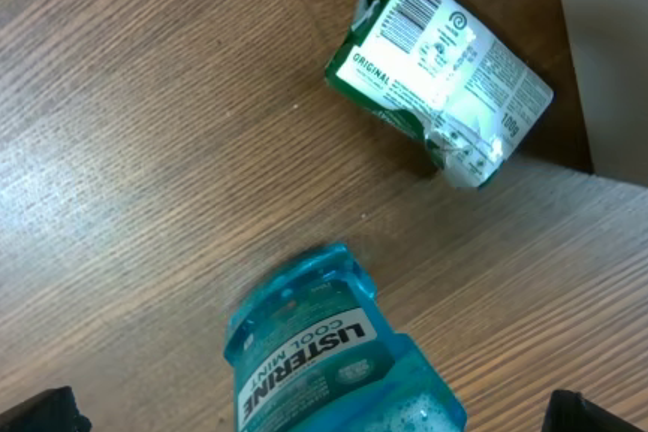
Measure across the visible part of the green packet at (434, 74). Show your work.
Physical size ≈ 9.1 cm
Opposite edges: (355, 10), (520, 144)
Apparent size = √((520 - 355)² + (144 - 10)²) = 213 px
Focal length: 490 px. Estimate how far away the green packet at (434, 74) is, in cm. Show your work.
Depth = focal length · physical size / apparent size = 490 · 9.1 / 213 = 20.9 cm
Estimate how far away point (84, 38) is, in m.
0.205
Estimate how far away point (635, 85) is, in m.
0.208
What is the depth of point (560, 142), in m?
0.250
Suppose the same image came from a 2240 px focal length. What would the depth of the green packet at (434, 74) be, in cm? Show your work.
Depth = focal length · physical size / apparent size = 2240 · 9.1 / 213 = 95.7 cm
